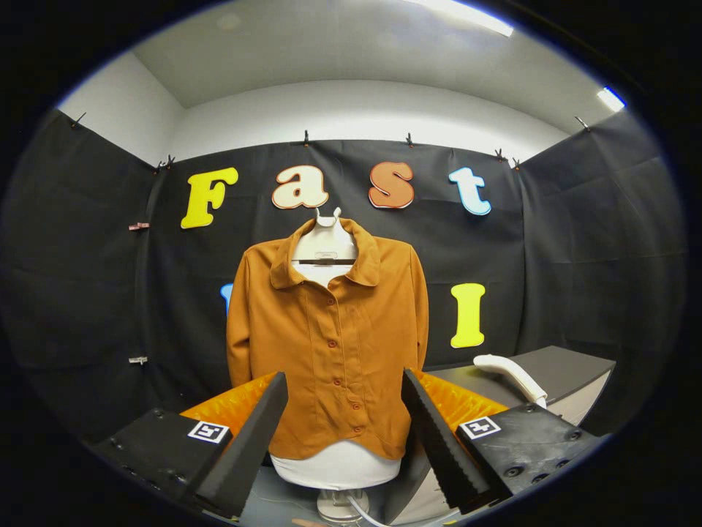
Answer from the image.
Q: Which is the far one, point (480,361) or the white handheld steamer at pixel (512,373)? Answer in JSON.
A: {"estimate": "point (480,361)"}
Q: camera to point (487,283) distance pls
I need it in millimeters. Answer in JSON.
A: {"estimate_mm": 962}
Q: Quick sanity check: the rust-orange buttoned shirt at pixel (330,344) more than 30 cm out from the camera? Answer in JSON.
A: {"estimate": true}
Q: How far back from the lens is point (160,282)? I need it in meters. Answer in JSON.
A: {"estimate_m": 0.845}
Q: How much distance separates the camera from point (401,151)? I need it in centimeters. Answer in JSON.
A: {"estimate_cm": 102.1}
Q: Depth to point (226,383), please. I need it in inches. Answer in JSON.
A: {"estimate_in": 32.3}
